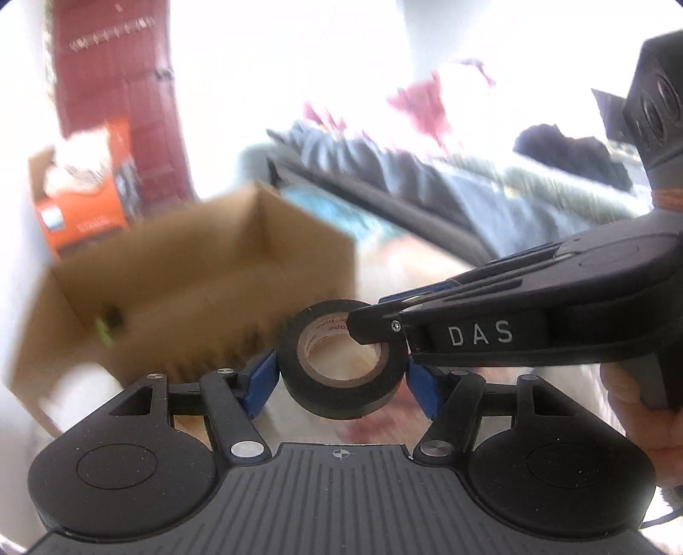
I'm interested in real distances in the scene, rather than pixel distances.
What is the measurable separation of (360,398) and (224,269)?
0.336 m

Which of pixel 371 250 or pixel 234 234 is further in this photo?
pixel 371 250

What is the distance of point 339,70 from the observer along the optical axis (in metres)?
1.840

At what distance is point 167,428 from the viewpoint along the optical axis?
0.062 metres

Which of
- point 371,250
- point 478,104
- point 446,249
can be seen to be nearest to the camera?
point 371,250

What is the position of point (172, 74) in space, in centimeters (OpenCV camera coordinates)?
(-98.7, -119.3, 137.0)

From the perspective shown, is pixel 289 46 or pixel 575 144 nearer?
pixel 575 144

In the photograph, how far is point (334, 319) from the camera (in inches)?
5.90

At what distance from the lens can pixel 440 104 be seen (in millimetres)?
689

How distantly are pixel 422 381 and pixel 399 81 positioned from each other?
2558 millimetres

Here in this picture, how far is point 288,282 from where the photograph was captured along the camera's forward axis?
226 mm

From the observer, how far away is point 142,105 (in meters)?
1.376

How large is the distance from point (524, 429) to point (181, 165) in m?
2.073

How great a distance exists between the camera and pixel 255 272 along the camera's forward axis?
40.8cm

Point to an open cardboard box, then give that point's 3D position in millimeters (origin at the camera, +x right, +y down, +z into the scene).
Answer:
[205,273], at (-182, -10, 394)

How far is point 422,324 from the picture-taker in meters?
0.094

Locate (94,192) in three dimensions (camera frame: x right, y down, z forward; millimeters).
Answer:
(-948, -337, 912)

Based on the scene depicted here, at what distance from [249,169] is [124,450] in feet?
6.913
